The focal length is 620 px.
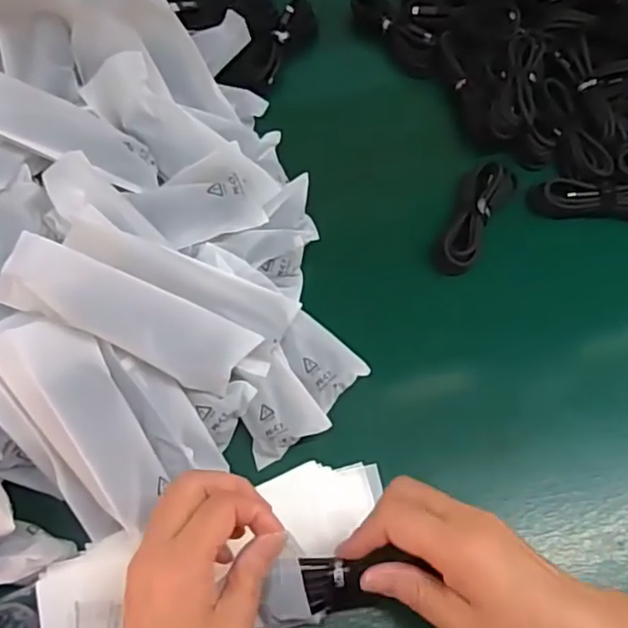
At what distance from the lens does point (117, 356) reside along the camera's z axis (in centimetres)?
38.3

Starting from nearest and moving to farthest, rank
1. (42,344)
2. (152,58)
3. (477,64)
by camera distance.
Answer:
(42,344), (152,58), (477,64)

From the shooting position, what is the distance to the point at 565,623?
27.7cm

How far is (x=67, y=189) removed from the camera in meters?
0.40

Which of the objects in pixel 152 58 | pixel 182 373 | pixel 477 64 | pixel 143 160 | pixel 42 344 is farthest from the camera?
pixel 477 64

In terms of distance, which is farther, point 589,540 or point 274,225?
point 274,225

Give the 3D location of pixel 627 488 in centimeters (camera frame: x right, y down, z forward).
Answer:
(21.1, 11.8, 40.4)

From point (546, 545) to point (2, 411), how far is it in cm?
34.6

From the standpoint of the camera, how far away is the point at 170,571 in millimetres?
287

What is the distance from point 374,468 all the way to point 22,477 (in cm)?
23.4

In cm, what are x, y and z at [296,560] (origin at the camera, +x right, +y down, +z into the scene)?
(-0.9, 13.4, 32.7)

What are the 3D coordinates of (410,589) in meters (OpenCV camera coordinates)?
(0.049, 0.141, 0.305)

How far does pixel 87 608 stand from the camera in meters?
0.36

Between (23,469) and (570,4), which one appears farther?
(570,4)

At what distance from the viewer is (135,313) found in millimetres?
382

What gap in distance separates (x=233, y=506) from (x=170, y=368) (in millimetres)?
118

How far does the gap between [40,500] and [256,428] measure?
0.488 ft

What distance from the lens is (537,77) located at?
0.53 m

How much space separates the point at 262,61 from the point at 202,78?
0.08 m

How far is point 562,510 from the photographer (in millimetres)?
398

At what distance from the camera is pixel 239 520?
31.3cm

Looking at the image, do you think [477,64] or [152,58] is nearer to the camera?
[152,58]

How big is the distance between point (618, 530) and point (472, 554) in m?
0.16
